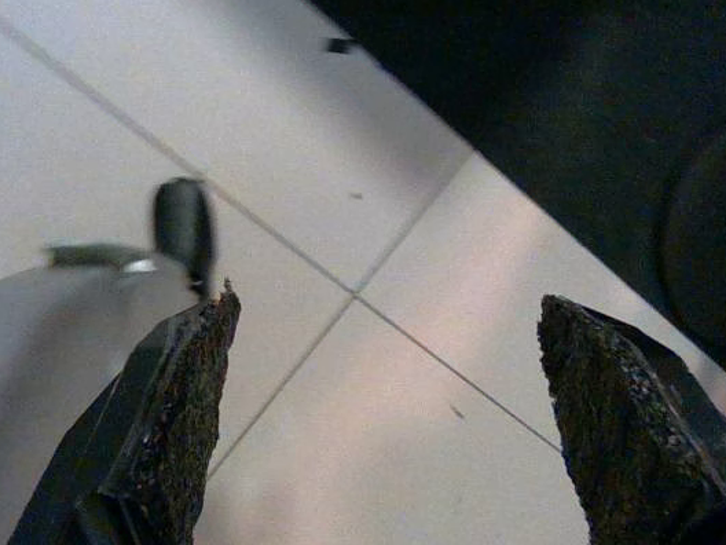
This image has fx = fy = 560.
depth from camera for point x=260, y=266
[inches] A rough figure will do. 25
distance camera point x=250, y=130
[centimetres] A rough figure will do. 61
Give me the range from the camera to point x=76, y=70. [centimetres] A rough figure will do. 57
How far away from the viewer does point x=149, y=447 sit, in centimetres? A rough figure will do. 7
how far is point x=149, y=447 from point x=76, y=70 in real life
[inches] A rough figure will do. 25
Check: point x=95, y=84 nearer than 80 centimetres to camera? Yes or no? Yes.
